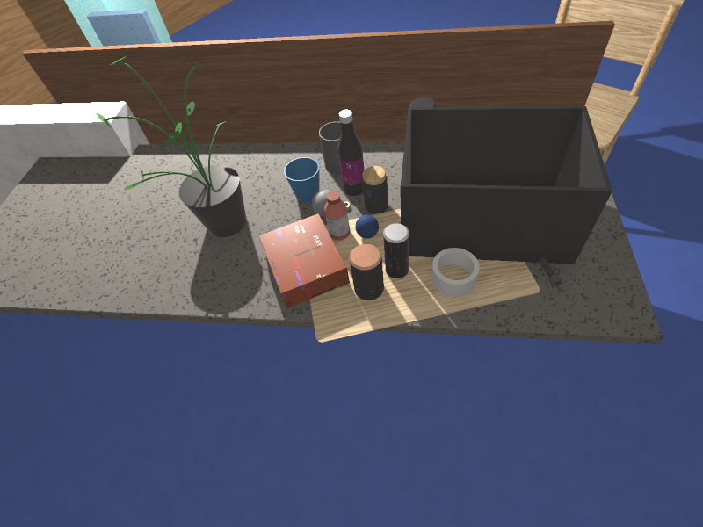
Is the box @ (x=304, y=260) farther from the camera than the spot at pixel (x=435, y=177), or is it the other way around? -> the spot at pixel (x=435, y=177)
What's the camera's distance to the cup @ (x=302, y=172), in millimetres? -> 1153 mm
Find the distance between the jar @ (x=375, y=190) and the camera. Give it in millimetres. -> 1029 mm
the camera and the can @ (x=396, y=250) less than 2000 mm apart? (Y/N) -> Y
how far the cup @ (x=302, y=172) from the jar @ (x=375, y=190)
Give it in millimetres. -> 235 mm
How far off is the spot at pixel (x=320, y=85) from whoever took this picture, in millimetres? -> 1322 mm
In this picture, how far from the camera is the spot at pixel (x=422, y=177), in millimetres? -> 1142 mm
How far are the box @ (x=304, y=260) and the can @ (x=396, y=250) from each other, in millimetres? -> 209 mm
